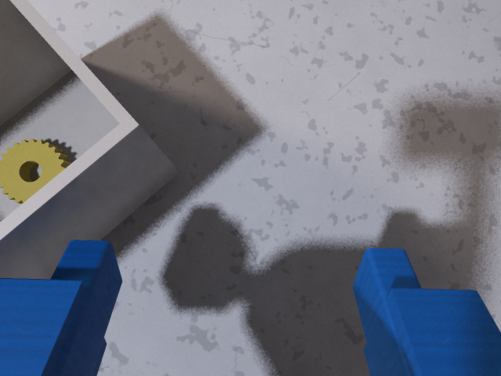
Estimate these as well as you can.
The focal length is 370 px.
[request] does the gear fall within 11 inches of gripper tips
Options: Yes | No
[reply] Yes
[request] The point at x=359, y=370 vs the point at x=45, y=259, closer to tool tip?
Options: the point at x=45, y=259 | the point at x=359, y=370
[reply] the point at x=45, y=259
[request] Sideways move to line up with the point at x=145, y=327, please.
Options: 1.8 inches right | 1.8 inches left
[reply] 1.8 inches left
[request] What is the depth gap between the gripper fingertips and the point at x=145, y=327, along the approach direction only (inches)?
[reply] 0.6 inches
